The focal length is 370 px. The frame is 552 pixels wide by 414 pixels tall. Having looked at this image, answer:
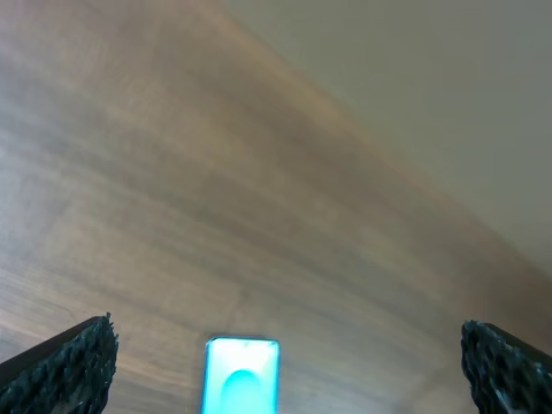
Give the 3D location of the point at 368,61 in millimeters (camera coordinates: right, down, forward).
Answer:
(108, -169, 427)

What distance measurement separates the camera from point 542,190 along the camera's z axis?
522mm

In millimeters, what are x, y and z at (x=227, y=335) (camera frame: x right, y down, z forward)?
(-43, 113, 332)

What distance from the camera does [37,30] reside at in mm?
324

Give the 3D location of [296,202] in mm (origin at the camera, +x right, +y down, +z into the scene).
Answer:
(23, -4, 418)

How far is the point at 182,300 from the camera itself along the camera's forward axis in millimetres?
321

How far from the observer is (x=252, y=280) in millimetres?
361

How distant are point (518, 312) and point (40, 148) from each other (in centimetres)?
70.6

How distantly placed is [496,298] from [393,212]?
0.25m

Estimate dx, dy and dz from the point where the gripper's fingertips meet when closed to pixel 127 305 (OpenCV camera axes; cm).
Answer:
(-12.0, 4.3, 20.2)

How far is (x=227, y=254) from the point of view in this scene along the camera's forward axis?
35.5cm

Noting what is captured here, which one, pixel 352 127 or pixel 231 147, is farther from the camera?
pixel 352 127

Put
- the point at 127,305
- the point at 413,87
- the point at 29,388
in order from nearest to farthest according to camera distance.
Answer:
the point at 29,388 → the point at 127,305 → the point at 413,87

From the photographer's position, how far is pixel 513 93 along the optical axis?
40.7cm

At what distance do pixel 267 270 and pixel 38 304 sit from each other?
0.622 ft

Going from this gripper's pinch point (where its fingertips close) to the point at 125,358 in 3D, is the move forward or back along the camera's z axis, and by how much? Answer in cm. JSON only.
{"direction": "forward", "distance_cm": 19.1}

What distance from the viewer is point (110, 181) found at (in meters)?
0.32

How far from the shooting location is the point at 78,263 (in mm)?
288

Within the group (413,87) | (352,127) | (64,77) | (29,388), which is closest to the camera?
(29,388)

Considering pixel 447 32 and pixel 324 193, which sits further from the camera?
pixel 324 193

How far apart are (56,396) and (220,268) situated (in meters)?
0.27

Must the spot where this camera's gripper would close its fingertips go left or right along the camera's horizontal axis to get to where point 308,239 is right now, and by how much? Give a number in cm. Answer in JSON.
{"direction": "right", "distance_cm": 3.2}

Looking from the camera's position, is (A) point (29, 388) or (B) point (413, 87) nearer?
(A) point (29, 388)

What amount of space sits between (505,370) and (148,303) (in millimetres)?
277

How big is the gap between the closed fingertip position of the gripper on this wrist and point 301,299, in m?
0.30

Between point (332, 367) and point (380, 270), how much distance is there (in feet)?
0.45

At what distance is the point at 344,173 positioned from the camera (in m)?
0.47
